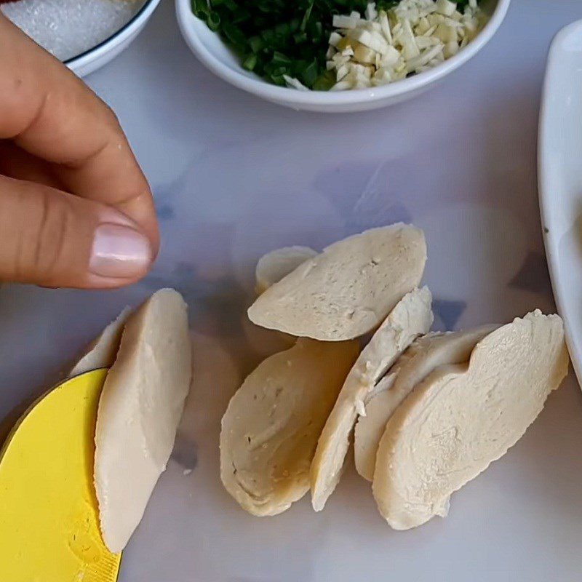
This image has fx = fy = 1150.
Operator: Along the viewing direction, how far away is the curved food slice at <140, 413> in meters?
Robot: 0.303
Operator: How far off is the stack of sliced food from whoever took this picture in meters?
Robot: 0.288
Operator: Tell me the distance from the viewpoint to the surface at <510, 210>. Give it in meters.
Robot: 0.349
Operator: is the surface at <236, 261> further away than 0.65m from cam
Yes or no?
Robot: no
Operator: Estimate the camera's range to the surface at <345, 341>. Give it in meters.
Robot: 0.314
